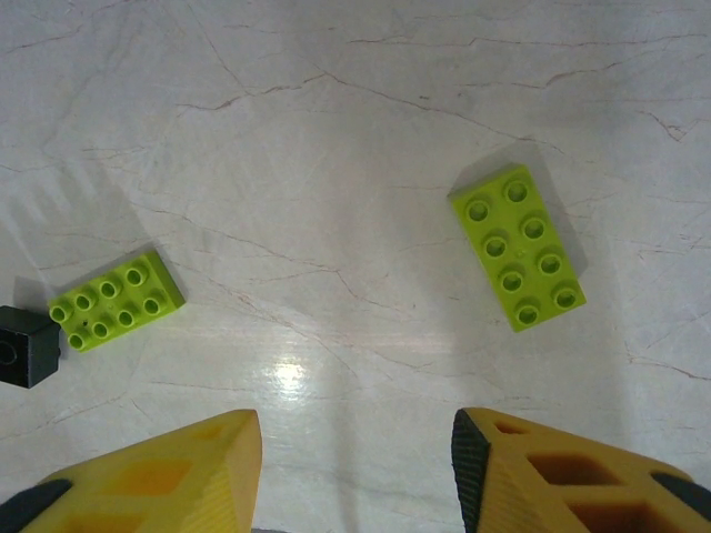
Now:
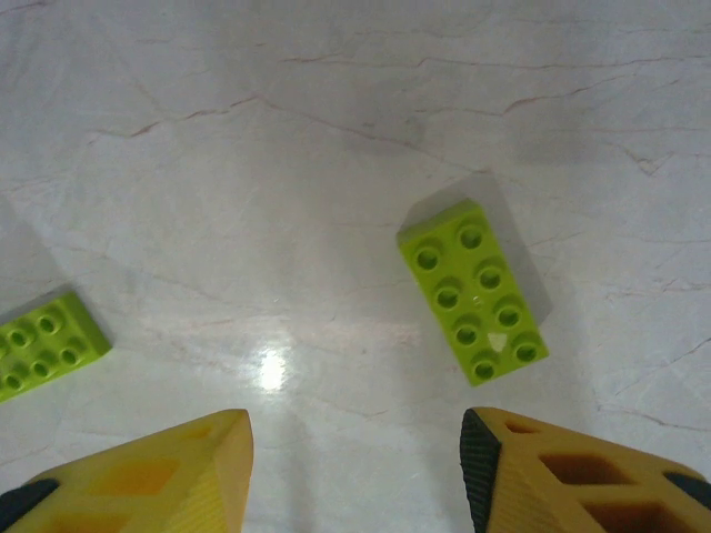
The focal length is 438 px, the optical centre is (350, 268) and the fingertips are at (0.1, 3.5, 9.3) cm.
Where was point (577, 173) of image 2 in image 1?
[610, 140]
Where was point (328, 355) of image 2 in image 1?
[380, 309]
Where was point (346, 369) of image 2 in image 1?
[396, 322]
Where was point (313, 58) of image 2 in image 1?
[377, 39]
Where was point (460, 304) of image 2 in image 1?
[506, 253]
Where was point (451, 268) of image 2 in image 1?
[499, 219]
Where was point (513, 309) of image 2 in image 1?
[555, 257]
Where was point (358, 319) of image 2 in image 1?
[410, 274]
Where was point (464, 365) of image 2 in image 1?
[509, 311]
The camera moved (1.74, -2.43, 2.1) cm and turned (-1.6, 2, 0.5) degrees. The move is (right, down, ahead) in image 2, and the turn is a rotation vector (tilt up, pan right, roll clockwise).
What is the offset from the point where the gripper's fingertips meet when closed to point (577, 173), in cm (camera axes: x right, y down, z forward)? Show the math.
Same point in image 1: (610, 140)
Lens distortion: small
Corrected for the turn = (610, 140) rotated by (1.6, -2, -0.5) degrees = (591, 127)
Disparity in y = 127 - 173 = -46 px
Pixels from centre = 127 - 268 = -141 px
Depth = (focal length * move down - pixels from centre * move ahead) / disparity = (438 * (-2.43) - (-141) * 2.1) / (-46) = (-1064.34 - (-296.1)) / (-46) = -768.24 / (-46) = 16.7 cm
Right of the camera = (x - centre x) * depth / focal length = (577 - 350) * 16.7 / 438 = 8.7 cm
Down from the camera = (y - centre y) * depth / focal length = (173 - 268) * 16.7 / 438 = -3.6 cm
From the fingertips = (right, down, depth) - fingertips = (8.7, -3.6, 16.7) - (0.1, 3.5, 9.3) = (8.6, -7.1, 7.4) cm
Would closing now pinch that exact spot? no
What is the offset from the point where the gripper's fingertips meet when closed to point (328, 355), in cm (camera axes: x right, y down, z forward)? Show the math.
Same point in image 1: (380, 309)
Lens distortion: small
Corrected for the turn = (380, 309) rotated by (1.6, -2, -0.5) degrees = (365, 296)
Disparity in y = 296 - 355 = -59 px
Pixels from centre = 296 - 268 = 28 px
Depth = (focal length * move down - pixels from centre * move ahead) / disparity = (438 * (-2.43) - 28 * 2.1) / (-59) = (-1064.34 - 58.8) / (-59) = -1123.14 / (-59) = 19.0 cm
Right of the camera = (x - centre x) * depth / focal length = (328 - 350) * 19.0 / 438 = -1.0 cm
Down from the camera = (y - centre y) * depth / focal length = (355 - 268) * 19.0 / 438 = 3.8 cm
From the fingertips = (right, down, depth) - fingertips = (-1.0, 3.8, 19.0) - (0.1, 3.5, 9.3) = (-1.1, 0.3, 9.7) cm
Would closing now pinch that exact spot? no
